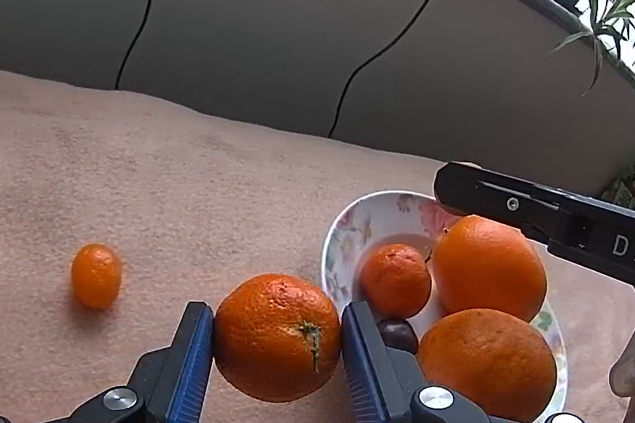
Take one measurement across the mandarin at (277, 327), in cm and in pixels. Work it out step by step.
Actual span ≈ 3.5 cm
Endpoints: (277, 273), (277, 403)
Span in the image = 403 - 273 = 130 px
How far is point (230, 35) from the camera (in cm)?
41.4
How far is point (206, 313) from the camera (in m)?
0.11
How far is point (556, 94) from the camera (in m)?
0.55
